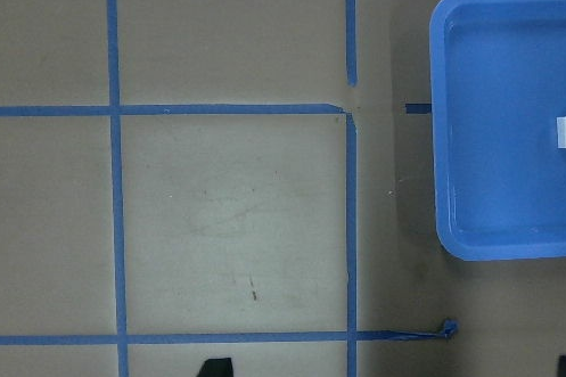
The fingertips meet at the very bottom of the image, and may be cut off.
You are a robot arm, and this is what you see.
(1) Which horizontal and vertical shift centers the end effector on the tray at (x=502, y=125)?
Solution: Right: 13.8cm, up: 6.5cm
(2) What is the remaining forward travel for the fingers to reach the tray?
Solution: 39.5cm
